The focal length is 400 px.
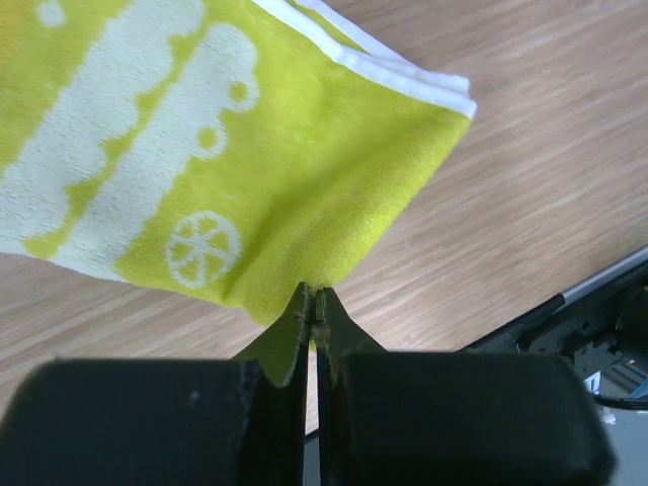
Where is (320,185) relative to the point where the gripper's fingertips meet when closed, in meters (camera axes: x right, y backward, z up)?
(0.002, -0.014, 0.043)

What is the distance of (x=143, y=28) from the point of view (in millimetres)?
137

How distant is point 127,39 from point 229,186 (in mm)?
61

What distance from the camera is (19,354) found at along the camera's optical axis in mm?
171

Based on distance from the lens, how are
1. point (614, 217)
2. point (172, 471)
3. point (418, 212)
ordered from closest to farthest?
point (172, 471)
point (418, 212)
point (614, 217)

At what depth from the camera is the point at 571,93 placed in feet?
0.721

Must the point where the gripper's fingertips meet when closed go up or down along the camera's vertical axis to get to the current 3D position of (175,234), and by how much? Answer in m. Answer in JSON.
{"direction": "up", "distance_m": 0.023}

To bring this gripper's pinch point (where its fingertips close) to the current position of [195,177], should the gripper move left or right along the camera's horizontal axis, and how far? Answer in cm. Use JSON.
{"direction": "left", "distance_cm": 4.8}

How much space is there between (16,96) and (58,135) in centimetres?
1.6

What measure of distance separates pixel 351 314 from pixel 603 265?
7.67 inches

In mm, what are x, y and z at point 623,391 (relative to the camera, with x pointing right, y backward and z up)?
(263, -347, -129)

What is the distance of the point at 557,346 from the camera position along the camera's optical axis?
0.277m

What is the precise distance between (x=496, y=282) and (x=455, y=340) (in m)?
0.045

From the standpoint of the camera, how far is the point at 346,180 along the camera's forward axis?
159mm

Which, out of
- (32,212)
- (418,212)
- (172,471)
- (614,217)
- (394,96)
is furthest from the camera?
(614,217)

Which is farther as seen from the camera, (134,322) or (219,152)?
(134,322)

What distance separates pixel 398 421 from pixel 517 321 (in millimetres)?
273

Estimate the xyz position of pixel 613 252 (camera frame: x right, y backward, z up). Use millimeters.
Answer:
(205, -279, -5)

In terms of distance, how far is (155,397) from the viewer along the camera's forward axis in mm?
32

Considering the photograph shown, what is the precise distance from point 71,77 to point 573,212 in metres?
0.275

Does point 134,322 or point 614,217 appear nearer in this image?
point 134,322

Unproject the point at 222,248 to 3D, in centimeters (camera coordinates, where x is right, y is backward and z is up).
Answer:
(-4.3, -16.7, -0.1)

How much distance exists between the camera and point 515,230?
0.791ft

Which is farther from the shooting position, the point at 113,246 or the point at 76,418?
the point at 113,246

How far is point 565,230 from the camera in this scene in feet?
0.837

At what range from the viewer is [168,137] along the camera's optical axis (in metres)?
0.149

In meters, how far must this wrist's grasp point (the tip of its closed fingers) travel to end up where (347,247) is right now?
0.021
